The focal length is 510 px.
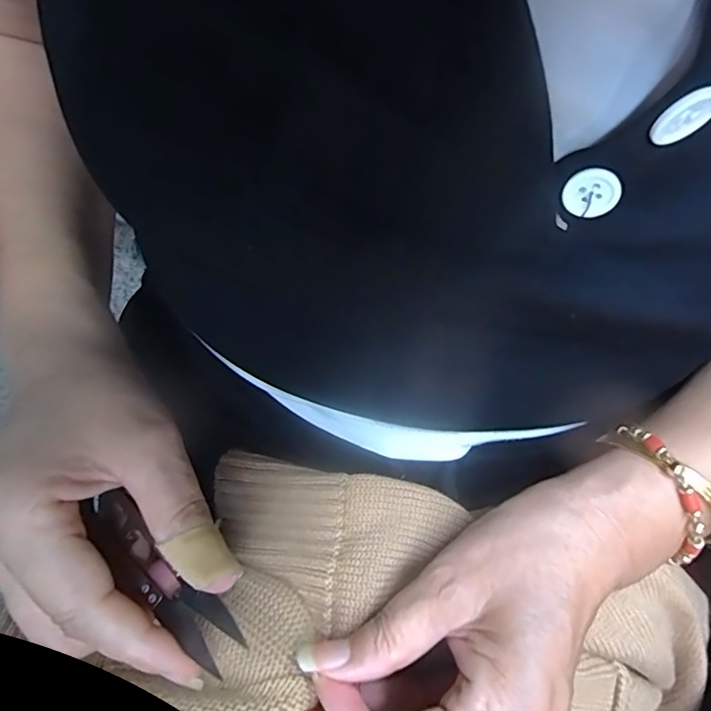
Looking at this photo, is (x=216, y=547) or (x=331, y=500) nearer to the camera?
(x=216, y=547)

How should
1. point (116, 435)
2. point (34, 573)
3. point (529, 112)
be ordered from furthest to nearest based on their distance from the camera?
point (116, 435) → point (34, 573) → point (529, 112)

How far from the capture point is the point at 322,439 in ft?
0.858

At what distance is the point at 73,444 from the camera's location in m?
0.175

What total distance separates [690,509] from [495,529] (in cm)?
7.5

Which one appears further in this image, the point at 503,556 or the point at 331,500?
the point at 331,500

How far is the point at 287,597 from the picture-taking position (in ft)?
0.701

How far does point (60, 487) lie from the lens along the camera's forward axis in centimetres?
16.9

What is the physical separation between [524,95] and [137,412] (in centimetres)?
15.9

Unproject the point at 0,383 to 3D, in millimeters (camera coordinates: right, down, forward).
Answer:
(-724, 57, 1040)

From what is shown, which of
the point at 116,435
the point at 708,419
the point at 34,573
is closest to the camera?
the point at 34,573

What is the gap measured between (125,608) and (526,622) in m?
0.132

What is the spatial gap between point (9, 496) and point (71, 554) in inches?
1.06

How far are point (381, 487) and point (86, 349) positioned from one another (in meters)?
0.136

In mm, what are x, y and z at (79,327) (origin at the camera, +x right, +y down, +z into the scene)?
(-113, -11, 208)

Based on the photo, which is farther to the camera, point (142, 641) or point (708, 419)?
point (708, 419)

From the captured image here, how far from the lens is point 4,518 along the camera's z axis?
15.8cm

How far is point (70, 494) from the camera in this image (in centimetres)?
17.1

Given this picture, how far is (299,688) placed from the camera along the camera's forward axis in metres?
0.189

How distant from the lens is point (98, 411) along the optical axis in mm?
182

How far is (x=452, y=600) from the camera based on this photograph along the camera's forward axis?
179 millimetres

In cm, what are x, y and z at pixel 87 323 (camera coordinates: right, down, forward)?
(-11.1, -1.3, 21.0)

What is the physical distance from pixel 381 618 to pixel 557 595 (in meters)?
0.063
